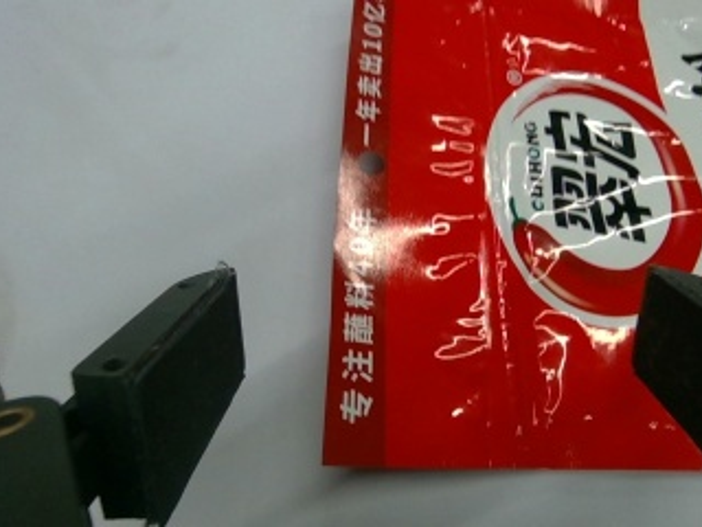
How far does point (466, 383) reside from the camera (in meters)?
0.115

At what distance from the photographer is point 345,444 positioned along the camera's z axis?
0.361 ft

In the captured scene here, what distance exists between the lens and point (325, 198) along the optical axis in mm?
149

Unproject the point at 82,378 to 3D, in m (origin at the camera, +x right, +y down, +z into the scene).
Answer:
(-0.034, 0.015, 0.063)

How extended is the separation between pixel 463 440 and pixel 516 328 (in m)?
0.031

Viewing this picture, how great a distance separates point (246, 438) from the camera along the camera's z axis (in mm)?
121

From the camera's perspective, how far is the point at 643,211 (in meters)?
0.130

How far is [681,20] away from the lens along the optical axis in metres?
0.158

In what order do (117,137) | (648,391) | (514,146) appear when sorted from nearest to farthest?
(648,391), (514,146), (117,137)

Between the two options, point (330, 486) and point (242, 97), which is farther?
point (242, 97)

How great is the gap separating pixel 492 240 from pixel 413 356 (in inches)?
1.58

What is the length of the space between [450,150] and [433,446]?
0.277 ft

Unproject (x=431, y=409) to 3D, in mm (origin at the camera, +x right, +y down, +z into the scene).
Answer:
(19, 35, 113)

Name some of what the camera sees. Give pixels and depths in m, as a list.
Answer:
- red sachet (534, 240): 0.130 m

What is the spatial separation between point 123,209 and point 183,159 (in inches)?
0.97

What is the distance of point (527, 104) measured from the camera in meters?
0.148

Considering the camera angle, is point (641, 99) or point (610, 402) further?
point (641, 99)

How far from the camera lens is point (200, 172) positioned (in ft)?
0.519
